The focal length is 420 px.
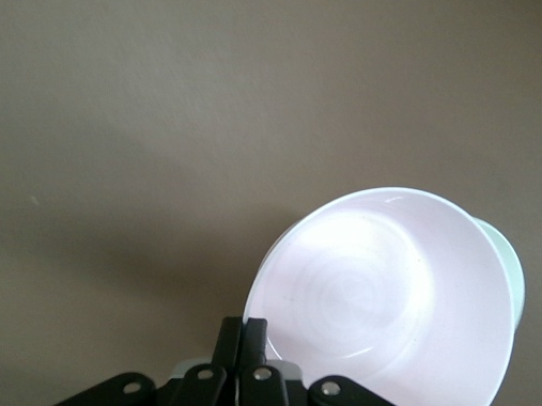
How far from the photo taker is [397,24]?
12.54 inches

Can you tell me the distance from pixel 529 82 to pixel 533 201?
101mm

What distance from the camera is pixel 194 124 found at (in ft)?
0.981

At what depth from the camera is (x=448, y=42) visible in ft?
1.074

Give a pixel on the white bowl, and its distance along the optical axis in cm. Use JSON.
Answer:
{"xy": [459, 294], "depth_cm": 18.8}

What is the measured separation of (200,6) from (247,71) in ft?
0.184

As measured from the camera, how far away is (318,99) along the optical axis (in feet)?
1.027

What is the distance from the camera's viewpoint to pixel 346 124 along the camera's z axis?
0.319 m

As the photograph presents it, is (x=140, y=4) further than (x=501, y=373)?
Yes

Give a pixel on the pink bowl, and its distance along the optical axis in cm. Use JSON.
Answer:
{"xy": [383, 310], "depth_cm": 20.4}

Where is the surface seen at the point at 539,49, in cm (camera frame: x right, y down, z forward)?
(22.6, -12.9, 34.2)

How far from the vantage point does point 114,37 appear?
28.4 cm

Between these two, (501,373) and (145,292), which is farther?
(145,292)

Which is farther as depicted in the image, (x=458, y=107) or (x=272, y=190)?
(x=458, y=107)

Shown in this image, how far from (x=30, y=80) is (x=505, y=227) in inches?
15.18

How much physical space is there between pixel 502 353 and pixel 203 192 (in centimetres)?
20.9

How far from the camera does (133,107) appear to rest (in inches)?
11.43

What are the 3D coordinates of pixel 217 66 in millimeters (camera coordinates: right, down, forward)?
(-39, -99, 298)

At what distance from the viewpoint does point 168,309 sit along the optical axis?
1.011 ft
